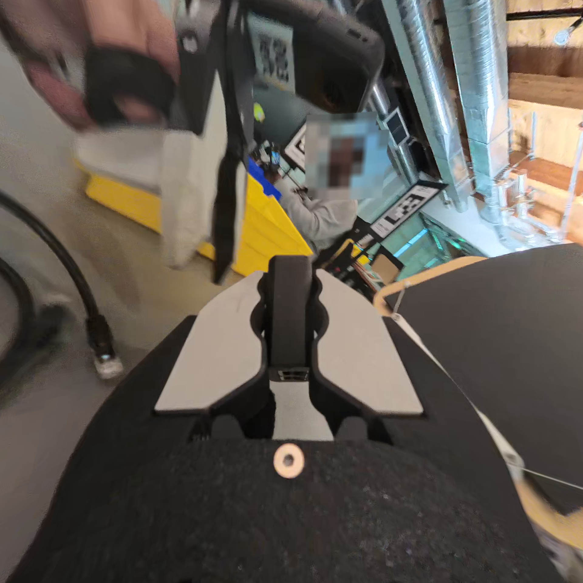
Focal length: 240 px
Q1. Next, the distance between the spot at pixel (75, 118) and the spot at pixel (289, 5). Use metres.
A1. 0.13

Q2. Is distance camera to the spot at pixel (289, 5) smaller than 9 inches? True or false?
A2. true

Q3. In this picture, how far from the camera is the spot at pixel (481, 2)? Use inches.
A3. 82

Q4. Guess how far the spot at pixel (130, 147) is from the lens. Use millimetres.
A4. 110

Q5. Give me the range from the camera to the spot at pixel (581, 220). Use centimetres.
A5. 374

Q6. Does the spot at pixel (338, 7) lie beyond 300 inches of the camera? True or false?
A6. false

